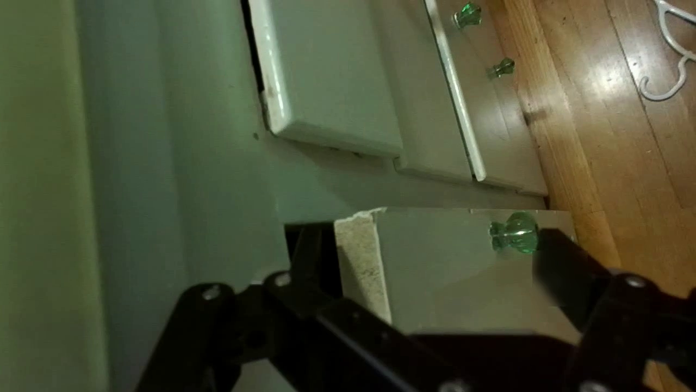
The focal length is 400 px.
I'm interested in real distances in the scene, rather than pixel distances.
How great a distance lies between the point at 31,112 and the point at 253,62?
0.114m

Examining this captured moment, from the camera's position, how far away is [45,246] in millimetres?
89

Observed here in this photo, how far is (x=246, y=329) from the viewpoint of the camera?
0.370 feet

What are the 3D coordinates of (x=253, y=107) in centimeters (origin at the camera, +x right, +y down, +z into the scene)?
(-4.5, -4.1, 18.3)

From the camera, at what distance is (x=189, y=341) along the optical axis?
0.294ft

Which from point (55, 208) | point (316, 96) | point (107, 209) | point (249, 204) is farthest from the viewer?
point (316, 96)

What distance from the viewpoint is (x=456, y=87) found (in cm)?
43.9

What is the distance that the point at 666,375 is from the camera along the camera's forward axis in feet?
2.368

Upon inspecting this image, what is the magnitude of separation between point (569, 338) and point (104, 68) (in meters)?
0.570

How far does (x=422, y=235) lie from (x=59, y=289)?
0.470 feet

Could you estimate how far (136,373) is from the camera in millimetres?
109

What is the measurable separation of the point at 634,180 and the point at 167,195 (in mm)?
865

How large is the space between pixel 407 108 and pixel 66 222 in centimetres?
25.1

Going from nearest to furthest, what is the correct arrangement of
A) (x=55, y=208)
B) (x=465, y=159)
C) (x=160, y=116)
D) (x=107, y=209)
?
(x=55, y=208)
(x=107, y=209)
(x=160, y=116)
(x=465, y=159)

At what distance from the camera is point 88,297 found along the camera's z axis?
0.307 ft

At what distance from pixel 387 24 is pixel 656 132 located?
2.234 ft

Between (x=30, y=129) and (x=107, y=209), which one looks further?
(x=107, y=209)

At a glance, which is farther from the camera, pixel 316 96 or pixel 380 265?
pixel 316 96

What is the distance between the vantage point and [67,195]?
0.095 meters

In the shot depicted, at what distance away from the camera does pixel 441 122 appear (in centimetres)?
37.0

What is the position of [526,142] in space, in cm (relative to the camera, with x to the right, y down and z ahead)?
(33.9, -10.7, 77.3)

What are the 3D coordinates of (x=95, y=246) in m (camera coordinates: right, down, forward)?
(-0.063, 0.012, 0.098)

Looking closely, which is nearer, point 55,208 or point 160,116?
point 55,208
